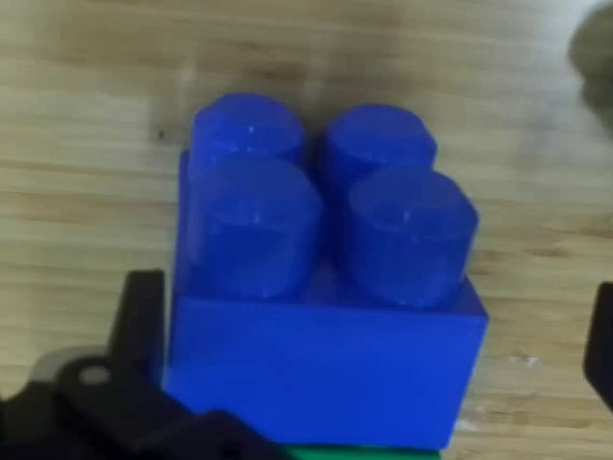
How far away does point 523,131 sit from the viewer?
0.21 metres

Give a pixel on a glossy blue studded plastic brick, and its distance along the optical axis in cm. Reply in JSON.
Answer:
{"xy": [322, 366], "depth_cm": 16.3}

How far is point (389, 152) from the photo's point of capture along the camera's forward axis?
0.17 metres

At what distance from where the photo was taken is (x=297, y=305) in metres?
0.15

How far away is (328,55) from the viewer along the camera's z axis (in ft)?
0.63

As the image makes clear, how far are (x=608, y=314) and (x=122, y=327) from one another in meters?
0.09

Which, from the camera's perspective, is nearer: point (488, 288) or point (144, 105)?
point (144, 105)

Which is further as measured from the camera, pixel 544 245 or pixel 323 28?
pixel 544 245

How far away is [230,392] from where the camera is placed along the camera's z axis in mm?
164

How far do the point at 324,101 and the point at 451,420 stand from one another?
8.2cm

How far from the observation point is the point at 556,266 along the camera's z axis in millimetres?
237

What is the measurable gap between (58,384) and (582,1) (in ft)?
0.49

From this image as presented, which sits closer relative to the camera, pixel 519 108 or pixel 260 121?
pixel 260 121

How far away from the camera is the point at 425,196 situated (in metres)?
0.16

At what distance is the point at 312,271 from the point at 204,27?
6.7 centimetres

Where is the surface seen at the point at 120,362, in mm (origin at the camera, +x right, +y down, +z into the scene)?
(-28, 20, 118)

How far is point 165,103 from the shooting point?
0.641ft

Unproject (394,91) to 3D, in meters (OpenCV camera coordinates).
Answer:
(0.022, -0.035, 0.200)
